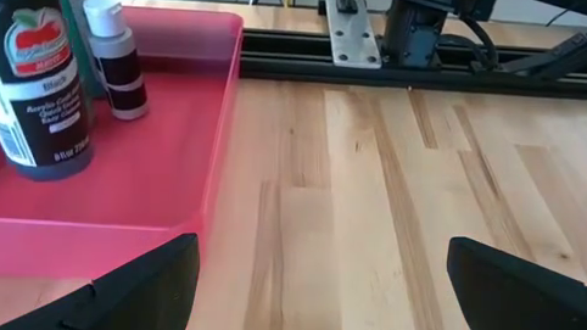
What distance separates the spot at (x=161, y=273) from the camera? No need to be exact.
~3 inches
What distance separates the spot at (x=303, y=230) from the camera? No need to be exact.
~11 inches
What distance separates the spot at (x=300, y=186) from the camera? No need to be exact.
~12 inches
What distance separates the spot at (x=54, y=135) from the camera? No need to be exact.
~10 inches
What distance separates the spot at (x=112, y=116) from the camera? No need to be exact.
~14 inches
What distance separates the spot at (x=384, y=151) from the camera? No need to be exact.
~14 inches
